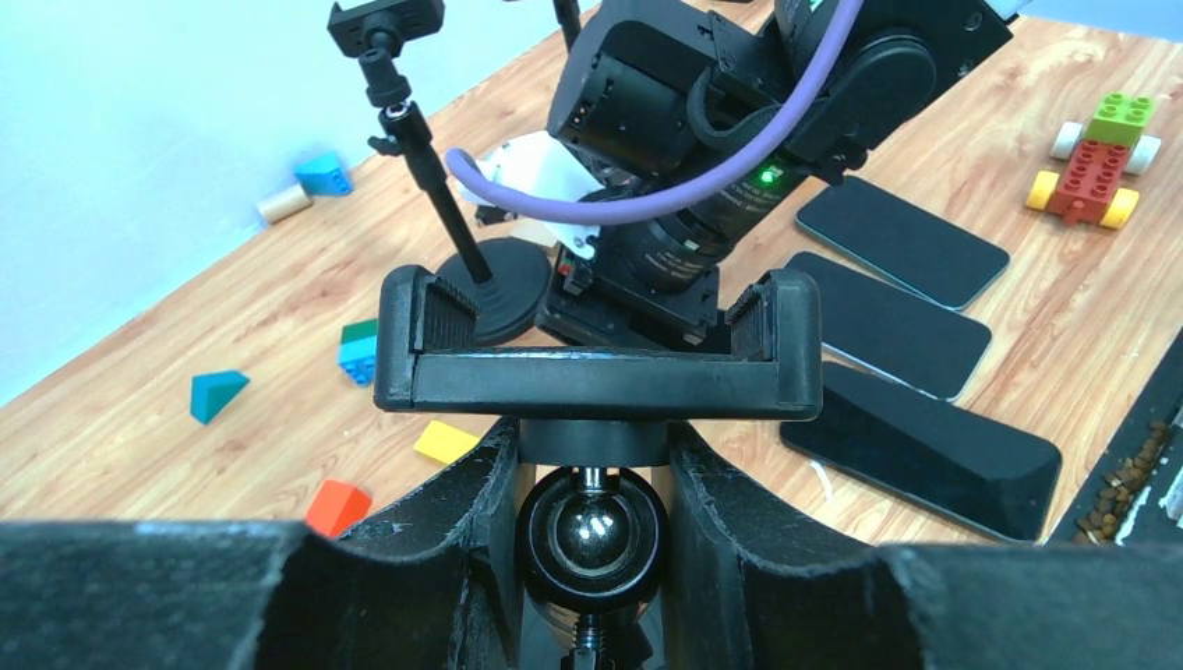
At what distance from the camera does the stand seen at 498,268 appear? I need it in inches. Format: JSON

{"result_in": 19.9}

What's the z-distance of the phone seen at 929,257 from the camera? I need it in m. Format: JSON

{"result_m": 0.441}

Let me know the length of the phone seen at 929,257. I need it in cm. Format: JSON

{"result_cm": 14.4}

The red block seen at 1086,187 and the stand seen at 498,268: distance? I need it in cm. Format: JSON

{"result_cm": 44.1}

